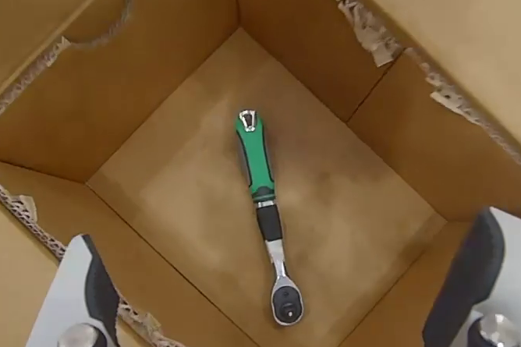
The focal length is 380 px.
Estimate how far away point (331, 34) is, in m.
0.284
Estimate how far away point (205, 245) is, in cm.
37.0
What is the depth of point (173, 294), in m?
0.306
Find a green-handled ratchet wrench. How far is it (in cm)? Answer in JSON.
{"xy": [285, 299], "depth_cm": 35.0}
